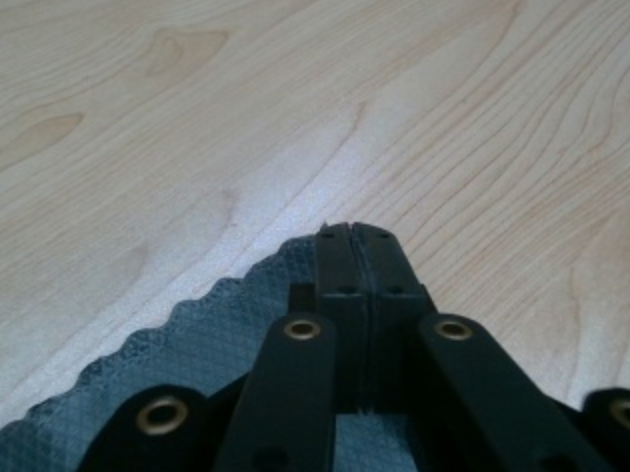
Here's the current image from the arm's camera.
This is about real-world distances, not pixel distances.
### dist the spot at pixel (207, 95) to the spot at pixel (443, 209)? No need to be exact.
about 4 inches

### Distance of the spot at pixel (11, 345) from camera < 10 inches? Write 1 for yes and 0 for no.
1

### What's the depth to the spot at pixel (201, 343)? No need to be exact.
about 4 inches

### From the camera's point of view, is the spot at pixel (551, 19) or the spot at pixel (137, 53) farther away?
the spot at pixel (551, 19)

